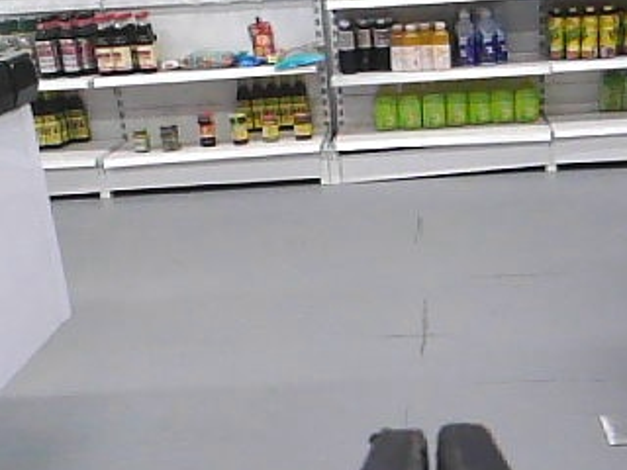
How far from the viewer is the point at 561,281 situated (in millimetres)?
2764

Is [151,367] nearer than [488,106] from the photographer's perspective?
Yes

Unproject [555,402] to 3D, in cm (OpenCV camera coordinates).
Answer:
(53.1, 37.1, 209.0)

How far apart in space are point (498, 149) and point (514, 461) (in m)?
2.202

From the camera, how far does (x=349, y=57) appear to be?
158.99 inches

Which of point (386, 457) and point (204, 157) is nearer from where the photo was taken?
point (386, 457)

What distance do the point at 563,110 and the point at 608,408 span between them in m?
2.340

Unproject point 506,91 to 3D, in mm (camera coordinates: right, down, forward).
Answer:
(809, -608, 4036)

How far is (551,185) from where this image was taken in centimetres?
373.0

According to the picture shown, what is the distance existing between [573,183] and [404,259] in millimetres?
1017

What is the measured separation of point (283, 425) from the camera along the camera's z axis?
2137 millimetres

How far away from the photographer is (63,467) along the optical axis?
6.840 feet

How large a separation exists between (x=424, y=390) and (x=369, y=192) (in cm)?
171.3

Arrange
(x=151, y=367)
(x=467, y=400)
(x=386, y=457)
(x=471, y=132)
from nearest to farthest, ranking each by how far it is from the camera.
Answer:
(x=386, y=457)
(x=467, y=400)
(x=151, y=367)
(x=471, y=132)

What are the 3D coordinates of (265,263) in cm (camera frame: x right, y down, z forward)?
(-15.5, 9.3, 317.1)

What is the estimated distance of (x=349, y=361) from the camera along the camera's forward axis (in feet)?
7.908

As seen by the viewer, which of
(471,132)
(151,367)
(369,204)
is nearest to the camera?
(151,367)

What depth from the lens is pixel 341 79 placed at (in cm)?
399.5

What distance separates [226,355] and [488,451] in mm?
2452

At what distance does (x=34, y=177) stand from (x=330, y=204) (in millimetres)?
1989

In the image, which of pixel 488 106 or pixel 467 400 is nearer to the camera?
pixel 467 400

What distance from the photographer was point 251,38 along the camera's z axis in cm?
426.8

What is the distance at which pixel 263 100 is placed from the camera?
165.08 inches
